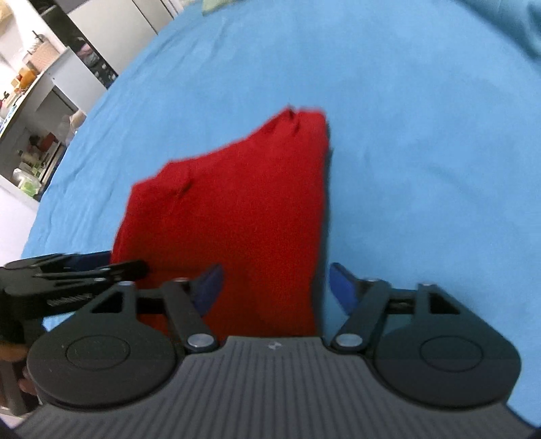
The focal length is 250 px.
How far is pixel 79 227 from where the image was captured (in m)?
0.325

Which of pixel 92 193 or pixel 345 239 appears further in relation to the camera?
pixel 92 193

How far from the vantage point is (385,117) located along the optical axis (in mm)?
224

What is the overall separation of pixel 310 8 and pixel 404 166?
0.558m

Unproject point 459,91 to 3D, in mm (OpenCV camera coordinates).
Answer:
(213, -144, 203)

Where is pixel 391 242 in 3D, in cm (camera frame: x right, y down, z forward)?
(8.5, 2.0, 16.7)

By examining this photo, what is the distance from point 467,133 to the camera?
179mm

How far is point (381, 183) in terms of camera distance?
0.192 meters

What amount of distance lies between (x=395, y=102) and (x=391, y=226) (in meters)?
0.148

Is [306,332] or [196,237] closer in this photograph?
[306,332]

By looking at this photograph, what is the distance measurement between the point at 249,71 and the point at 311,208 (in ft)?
0.971

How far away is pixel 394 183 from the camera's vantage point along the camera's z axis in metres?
0.188

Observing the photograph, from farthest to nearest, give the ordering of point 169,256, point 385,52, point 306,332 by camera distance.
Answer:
point 385,52 → point 169,256 → point 306,332

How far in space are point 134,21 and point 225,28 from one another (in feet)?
3.216

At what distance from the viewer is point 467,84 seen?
0.665ft

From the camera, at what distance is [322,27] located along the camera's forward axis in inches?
15.02

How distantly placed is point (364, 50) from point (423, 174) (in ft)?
0.795

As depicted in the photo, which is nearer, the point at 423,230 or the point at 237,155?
the point at 423,230

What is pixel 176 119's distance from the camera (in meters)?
0.360

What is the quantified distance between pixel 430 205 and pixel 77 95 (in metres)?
1.188

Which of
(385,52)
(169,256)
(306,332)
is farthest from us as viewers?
(385,52)

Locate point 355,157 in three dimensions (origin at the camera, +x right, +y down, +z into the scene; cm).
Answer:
(7.3, -5.2, 21.2)

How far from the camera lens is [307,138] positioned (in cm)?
22.5
